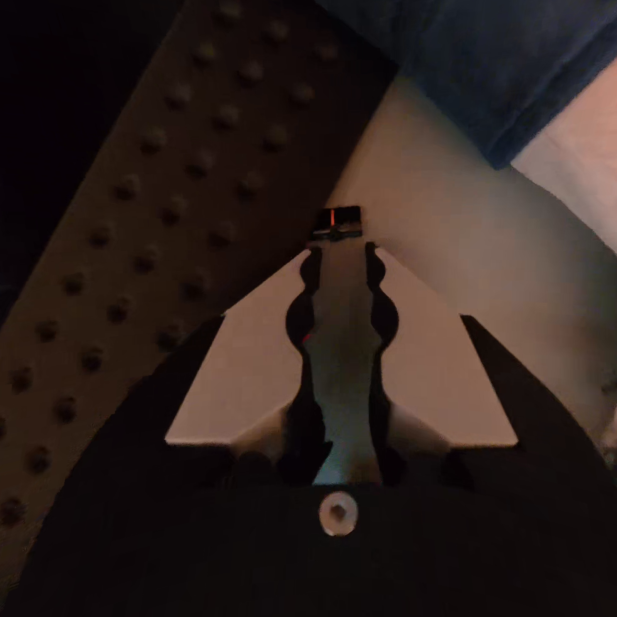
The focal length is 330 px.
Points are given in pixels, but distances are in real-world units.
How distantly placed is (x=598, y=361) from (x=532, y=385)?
0.333 feet

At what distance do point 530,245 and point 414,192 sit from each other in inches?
2.28

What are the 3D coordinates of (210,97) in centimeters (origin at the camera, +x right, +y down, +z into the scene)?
(-4.0, -9.0, 13.9)

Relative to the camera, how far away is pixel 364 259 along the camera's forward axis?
152mm

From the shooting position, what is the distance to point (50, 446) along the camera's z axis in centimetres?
14.6

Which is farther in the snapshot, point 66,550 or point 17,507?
point 17,507

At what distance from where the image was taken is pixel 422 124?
5.81 inches

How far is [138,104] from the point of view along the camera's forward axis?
14.4 centimetres

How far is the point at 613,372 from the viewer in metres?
0.135

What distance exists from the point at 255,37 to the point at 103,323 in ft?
0.442

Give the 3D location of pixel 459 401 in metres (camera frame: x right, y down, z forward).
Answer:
(0.033, 0.019, 0.069)

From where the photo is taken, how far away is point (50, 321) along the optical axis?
14.8 centimetres

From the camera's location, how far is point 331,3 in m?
0.123

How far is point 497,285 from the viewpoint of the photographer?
14.3cm

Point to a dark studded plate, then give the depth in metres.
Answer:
(151,185), 0.142 metres
